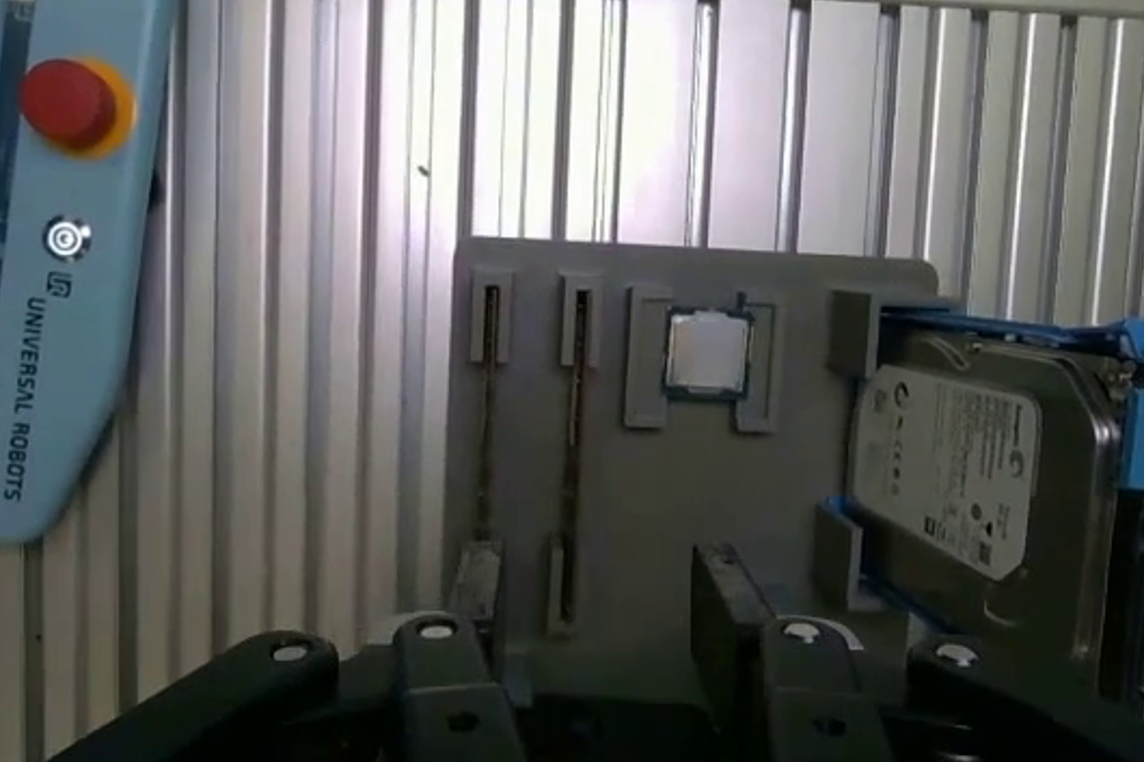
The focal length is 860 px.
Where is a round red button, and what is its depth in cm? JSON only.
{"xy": [67, 98], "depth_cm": 29.8}
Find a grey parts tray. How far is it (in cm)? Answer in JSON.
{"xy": [704, 411], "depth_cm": 36.3}
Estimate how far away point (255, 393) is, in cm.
36.2
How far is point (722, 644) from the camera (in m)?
0.129
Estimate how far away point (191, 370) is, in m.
0.359
